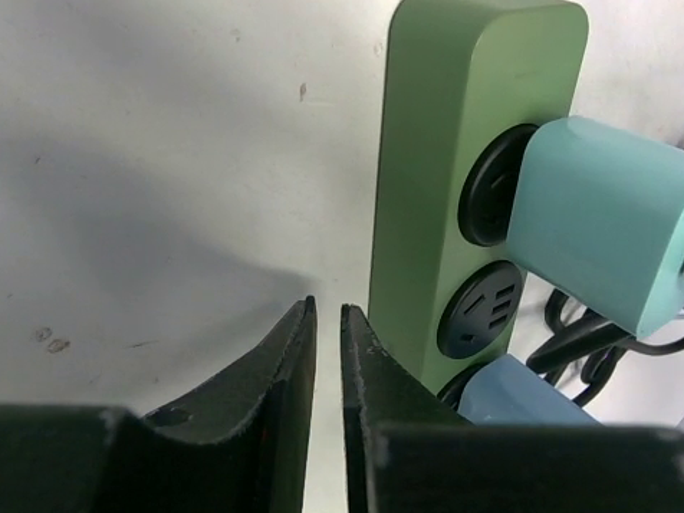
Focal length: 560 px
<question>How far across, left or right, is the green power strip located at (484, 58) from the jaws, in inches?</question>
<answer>Right 1.4 inches</answer>
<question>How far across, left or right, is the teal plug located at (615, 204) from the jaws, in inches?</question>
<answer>Right 2.6 inches</answer>
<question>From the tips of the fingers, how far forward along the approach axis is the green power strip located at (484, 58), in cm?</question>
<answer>3.6 centimeters</answer>
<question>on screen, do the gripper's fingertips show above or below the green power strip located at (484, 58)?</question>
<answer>Below</answer>
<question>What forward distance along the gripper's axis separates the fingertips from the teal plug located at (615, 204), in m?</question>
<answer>0.009 meters</answer>
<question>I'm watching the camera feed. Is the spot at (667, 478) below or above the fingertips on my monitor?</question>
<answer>Below</answer>
